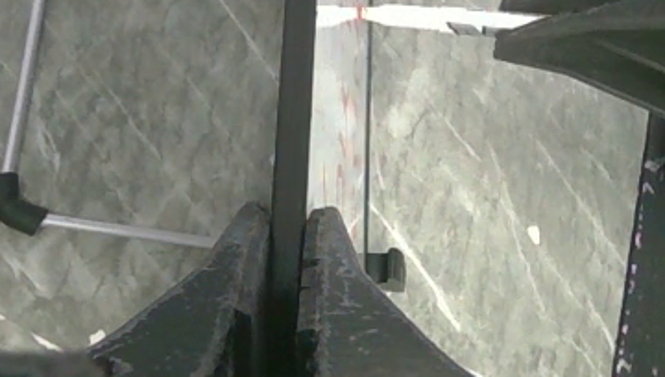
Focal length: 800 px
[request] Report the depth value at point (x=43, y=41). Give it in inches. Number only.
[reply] 12.2
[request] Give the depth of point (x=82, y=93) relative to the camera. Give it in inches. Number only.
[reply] 12.4
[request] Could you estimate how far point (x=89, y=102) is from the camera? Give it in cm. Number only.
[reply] 31.5
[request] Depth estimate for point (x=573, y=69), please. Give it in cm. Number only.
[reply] 29.2
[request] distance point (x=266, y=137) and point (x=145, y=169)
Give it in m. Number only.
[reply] 0.061
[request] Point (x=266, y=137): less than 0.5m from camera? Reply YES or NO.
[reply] YES
